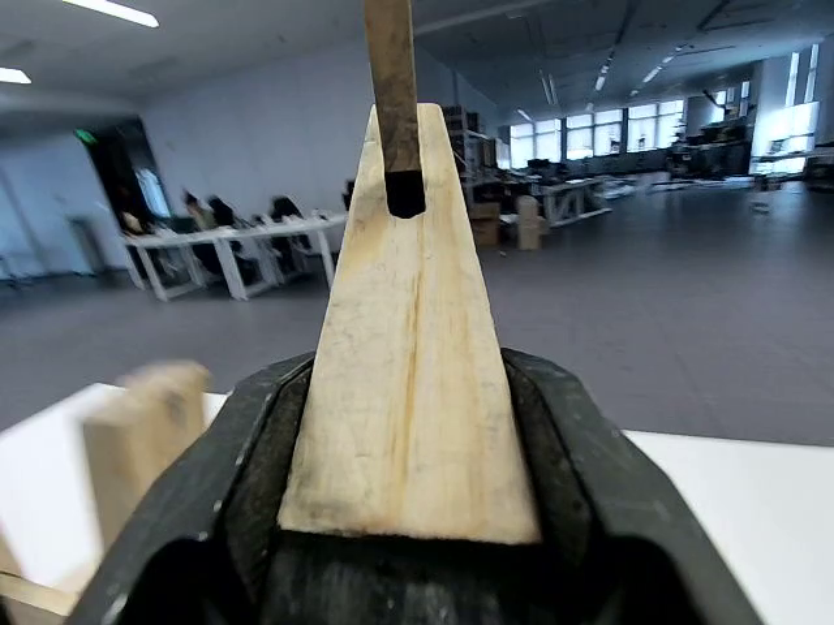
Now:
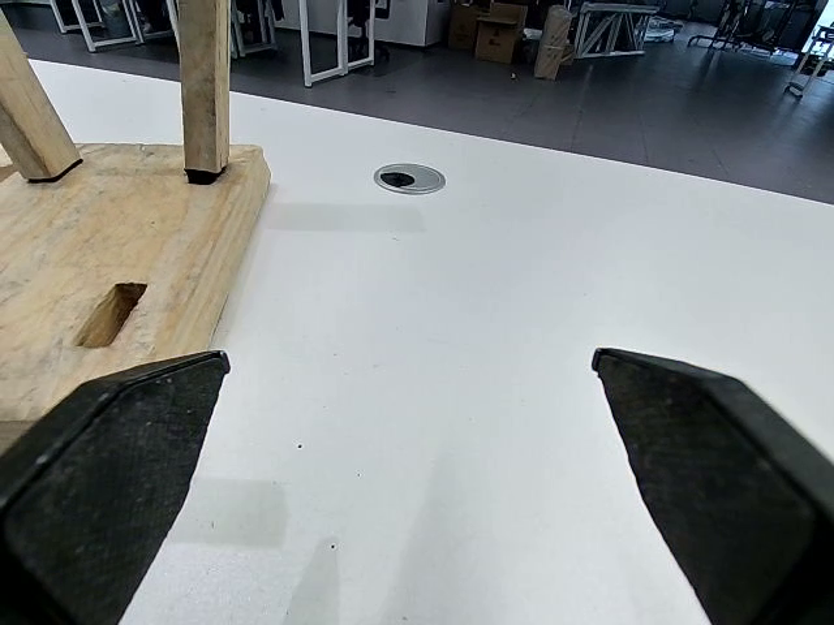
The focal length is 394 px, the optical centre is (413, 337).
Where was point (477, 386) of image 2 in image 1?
out of view
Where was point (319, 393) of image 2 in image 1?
out of view
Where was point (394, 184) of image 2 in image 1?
hidden
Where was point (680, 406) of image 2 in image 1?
on the gripper
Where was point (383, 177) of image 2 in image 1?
hidden
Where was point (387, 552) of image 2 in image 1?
out of view
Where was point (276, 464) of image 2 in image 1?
out of view
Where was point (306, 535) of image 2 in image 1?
out of view
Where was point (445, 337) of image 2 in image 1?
out of view
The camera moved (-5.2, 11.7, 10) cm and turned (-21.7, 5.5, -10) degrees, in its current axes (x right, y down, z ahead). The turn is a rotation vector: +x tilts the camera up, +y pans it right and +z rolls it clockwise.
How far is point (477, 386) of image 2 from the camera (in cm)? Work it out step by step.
Same point in image 1: out of view, so can't triangulate
Depth ~ 17.3 cm
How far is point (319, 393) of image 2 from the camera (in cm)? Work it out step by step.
Same point in image 1: out of view, so can't triangulate
Depth ~ 16.6 cm
